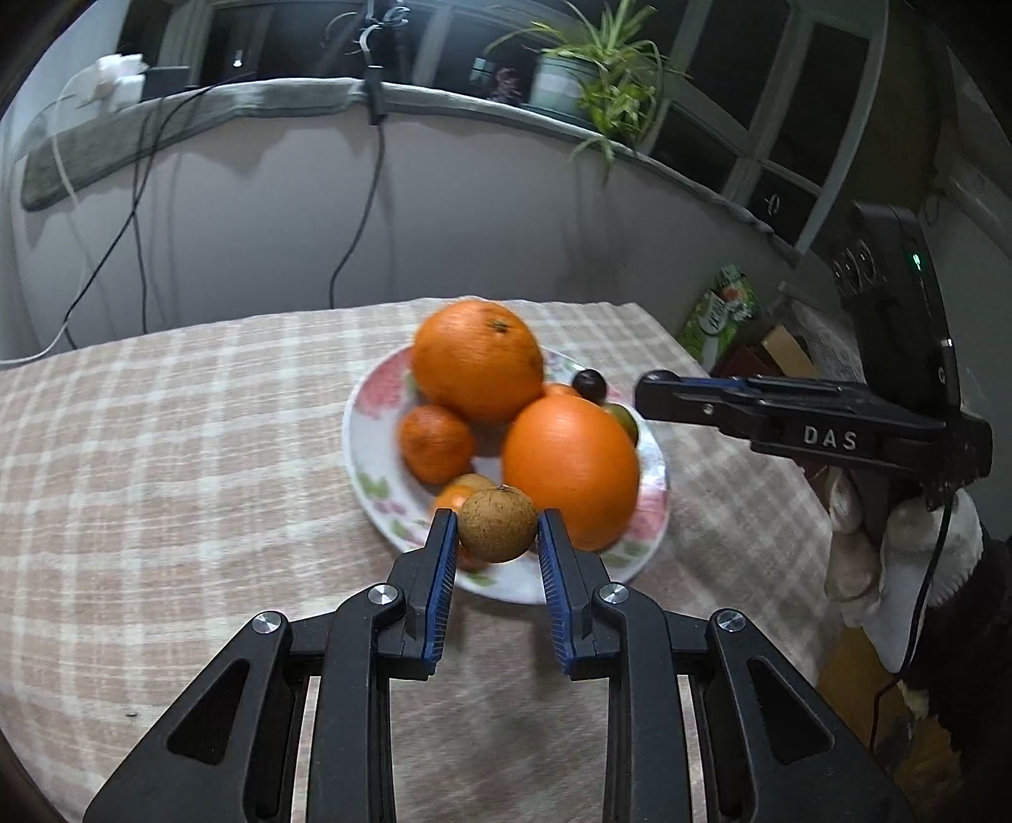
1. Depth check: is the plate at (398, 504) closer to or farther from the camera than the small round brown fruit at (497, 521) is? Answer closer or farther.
farther
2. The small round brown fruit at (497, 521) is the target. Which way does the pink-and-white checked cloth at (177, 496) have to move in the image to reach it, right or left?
right
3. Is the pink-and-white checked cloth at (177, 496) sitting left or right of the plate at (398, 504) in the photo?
left
